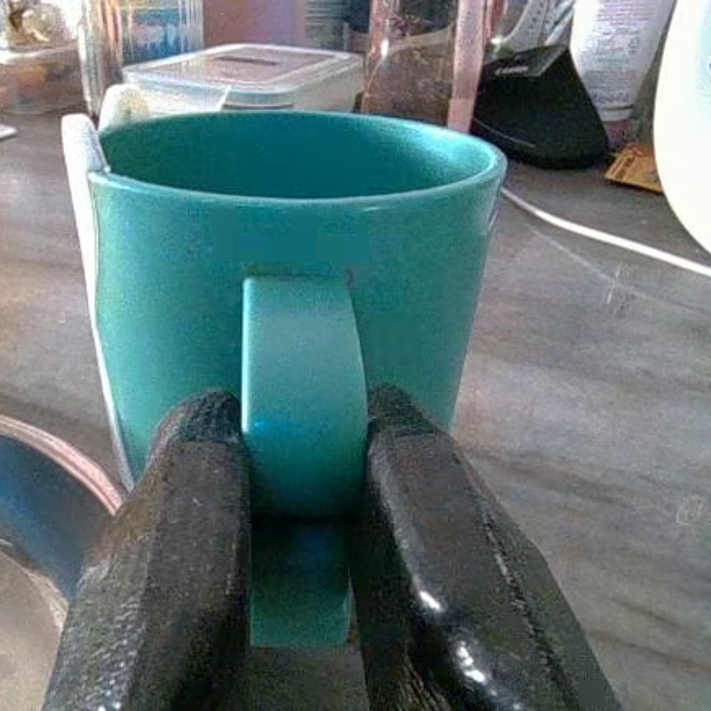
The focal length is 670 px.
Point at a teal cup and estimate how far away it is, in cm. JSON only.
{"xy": [285, 260], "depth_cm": 9.7}
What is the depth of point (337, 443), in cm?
7.6
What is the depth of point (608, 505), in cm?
18.4
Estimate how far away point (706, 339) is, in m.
0.260
